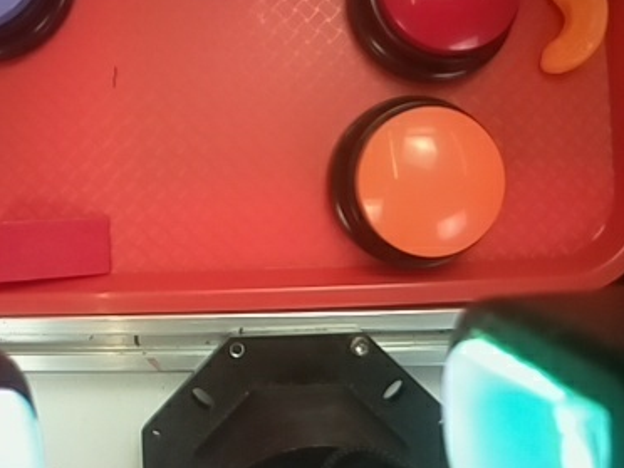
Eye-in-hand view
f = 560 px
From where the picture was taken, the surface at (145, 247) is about 0.28 metres away.
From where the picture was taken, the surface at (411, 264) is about 0.28 metres away.
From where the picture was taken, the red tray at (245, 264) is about 0.28 metres away.
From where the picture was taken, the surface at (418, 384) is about 0.28 metres away.
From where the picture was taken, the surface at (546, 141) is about 0.30 metres away.
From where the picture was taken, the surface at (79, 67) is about 0.27 metres away.
